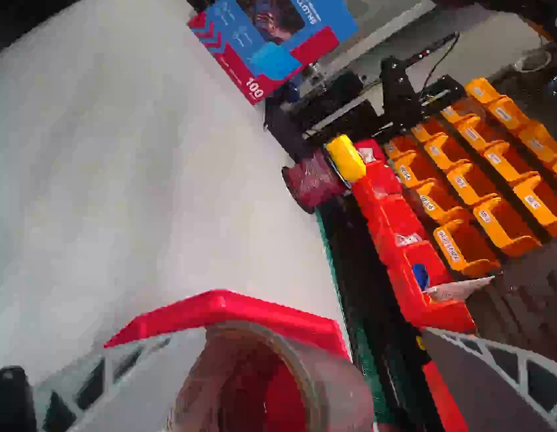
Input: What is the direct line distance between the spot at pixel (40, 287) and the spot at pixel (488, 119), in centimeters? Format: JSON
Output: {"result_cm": 77.3}
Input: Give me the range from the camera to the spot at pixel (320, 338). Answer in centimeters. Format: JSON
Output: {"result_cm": 21.2}
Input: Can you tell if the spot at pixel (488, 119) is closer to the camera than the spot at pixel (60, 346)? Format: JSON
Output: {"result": false}
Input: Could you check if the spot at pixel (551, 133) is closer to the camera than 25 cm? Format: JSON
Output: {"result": false}
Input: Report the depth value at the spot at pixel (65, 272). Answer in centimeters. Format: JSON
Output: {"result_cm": 16.8}
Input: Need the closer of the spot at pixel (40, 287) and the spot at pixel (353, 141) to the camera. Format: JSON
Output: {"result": "spot at pixel (40, 287)"}
